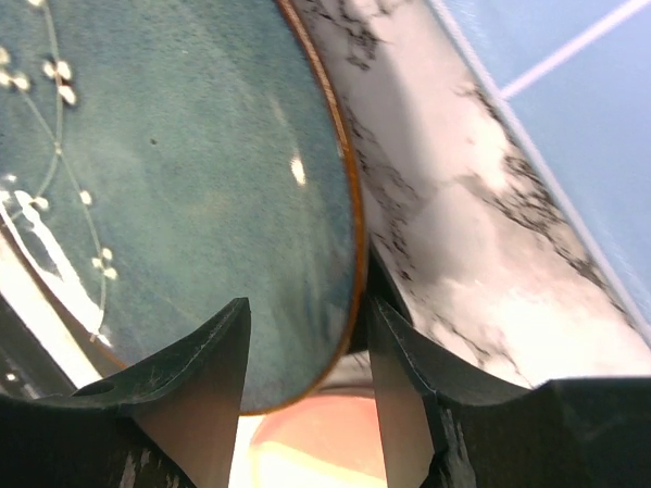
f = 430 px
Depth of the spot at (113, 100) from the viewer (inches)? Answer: Seen from the camera, the spot at (113, 100) lies at a depth of 6.7 in.
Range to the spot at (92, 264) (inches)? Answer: From the lens, the spot at (92, 264) is about 8.7 in away.
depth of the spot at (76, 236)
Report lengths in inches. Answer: In this image, the depth of the spot at (76, 236) is roughly 8.6 in.
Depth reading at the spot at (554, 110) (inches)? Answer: Measured from the camera, the spot at (554, 110) is 4.7 in away.
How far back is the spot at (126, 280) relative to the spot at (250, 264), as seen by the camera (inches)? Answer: Relative to the camera, the spot at (126, 280) is deeper than the spot at (250, 264) by 1.8 in.
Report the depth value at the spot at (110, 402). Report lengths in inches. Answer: The photo places the spot at (110, 402) at a depth of 2.5 in.
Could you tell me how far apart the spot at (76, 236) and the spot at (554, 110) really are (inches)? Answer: The direct distance between the spot at (76, 236) and the spot at (554, 110) works out to 8.6 in.
